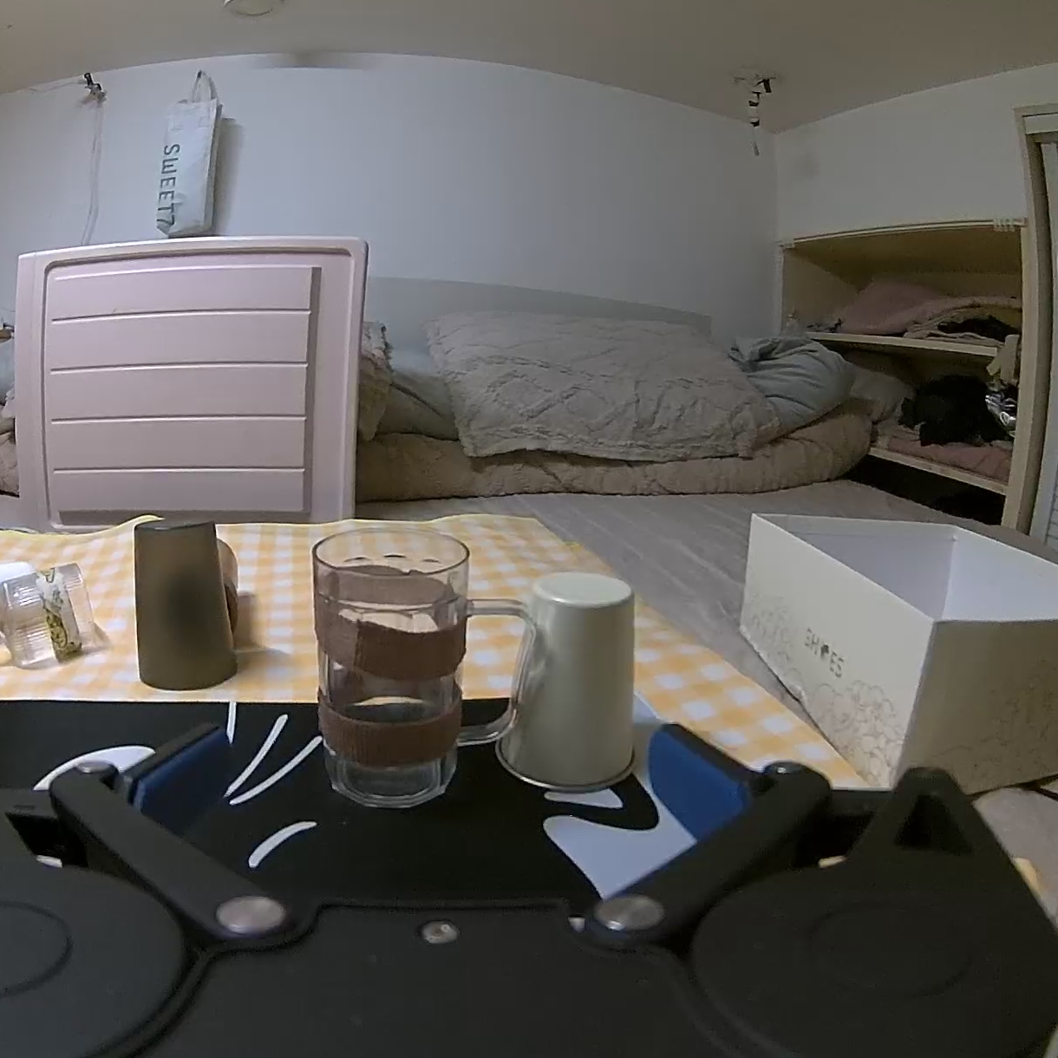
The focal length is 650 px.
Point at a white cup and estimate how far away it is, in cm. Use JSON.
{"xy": [569, 736], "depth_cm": 33.1}
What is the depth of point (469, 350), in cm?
117.1
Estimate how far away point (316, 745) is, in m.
0.370
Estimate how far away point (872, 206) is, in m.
1.084
